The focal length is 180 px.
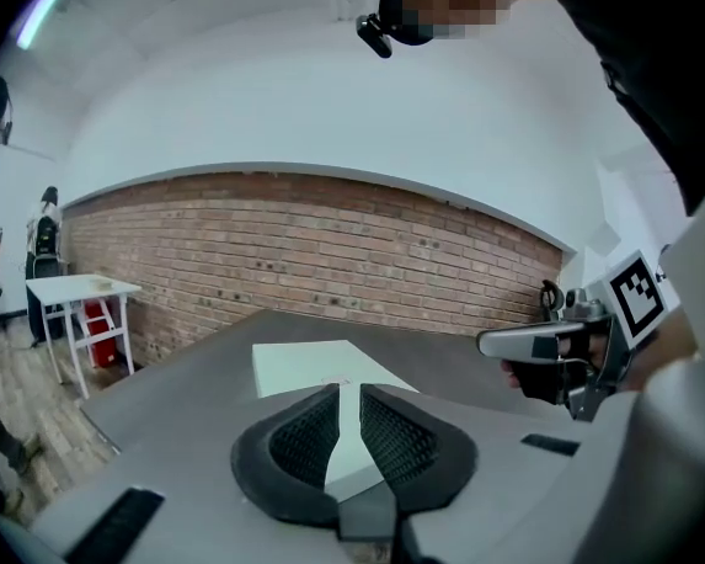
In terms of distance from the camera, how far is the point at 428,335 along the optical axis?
32.92 inches

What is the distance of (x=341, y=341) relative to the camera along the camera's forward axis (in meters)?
0.464

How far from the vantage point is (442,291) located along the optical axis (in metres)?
0.895

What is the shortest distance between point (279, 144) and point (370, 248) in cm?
64.1

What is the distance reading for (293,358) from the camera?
33.2cm

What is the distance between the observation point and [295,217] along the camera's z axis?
85.7cm

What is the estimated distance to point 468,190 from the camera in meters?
0.736

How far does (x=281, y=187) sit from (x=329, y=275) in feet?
1.656

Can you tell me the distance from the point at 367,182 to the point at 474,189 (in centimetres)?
51.4

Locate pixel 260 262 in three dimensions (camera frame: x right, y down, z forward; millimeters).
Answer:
(-456, -97, 863)

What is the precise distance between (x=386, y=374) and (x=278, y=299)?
2.316ft

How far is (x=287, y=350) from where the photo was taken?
1.195ft

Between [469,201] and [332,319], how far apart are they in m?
0.872

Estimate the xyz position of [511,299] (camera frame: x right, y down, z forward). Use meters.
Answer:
(0.950, 0.097, 0.909)

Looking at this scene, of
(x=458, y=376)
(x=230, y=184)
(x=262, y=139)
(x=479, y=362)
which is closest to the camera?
(x=458, y=376)

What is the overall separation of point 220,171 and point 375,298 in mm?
1042

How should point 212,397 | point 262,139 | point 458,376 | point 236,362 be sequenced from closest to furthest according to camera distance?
point 212,397 < point 236,362 < point 458,376 < point 262,139

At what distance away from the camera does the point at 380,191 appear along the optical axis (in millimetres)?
861

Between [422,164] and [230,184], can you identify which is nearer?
[422,164]

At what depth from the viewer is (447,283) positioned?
0.894 m

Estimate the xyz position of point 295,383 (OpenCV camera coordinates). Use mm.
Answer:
(-88, 156, 257)

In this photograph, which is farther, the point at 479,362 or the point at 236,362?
the point at 479,362

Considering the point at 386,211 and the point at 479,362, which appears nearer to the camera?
the point at 479,362
